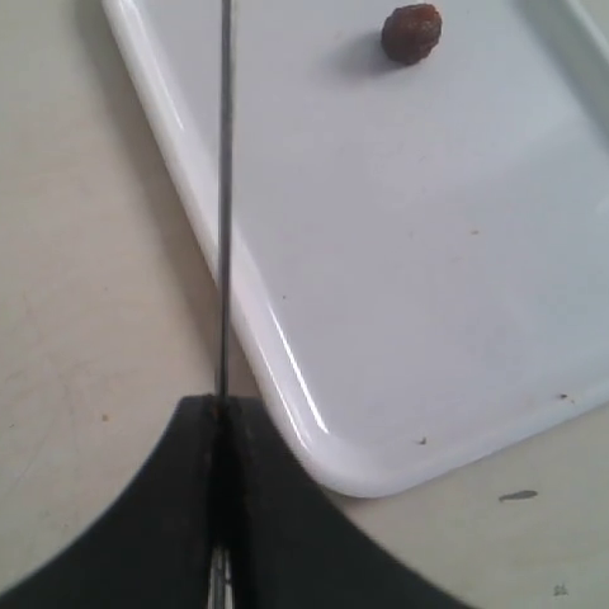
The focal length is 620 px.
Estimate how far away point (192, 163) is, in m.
0.259
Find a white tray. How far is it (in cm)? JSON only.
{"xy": [432, 212], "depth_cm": 25.7}
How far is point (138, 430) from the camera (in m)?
0.231
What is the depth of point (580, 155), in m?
0.264
